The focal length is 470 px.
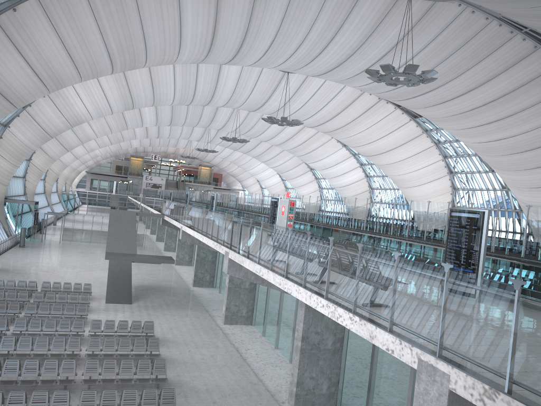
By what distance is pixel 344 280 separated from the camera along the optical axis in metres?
7.41

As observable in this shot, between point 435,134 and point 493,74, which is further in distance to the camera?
point 435,134

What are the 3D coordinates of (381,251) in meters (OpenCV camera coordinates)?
(1.54, 0.67, 6.51)

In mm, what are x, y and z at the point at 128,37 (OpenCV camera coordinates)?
(-8087, -9413, 26711)

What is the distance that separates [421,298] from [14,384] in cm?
1309

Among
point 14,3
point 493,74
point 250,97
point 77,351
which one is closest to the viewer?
point 77,351

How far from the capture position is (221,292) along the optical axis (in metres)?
32.5

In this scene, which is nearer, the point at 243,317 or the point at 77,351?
the point at 77,351

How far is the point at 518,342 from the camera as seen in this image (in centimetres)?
425

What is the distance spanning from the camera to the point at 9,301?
2329cm

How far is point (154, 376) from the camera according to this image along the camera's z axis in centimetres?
1654

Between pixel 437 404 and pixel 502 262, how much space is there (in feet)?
20.5

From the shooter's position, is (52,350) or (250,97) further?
(250,97)

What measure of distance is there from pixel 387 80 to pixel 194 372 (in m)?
18.6

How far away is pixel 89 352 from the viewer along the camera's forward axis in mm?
18151

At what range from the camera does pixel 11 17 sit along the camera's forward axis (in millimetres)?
22665

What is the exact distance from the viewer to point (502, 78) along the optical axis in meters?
32.9

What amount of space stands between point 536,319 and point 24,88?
1143 inches

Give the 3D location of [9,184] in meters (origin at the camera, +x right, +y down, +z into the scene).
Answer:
(-28.67, -2.06, 51.52)

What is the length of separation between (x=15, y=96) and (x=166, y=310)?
15.0m

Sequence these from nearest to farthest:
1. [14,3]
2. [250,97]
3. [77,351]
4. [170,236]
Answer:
1. [77,351]
2. [14,3]
3. [250,97]
4. [170,236]

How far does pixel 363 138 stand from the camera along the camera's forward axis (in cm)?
5432

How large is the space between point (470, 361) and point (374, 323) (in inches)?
71.9
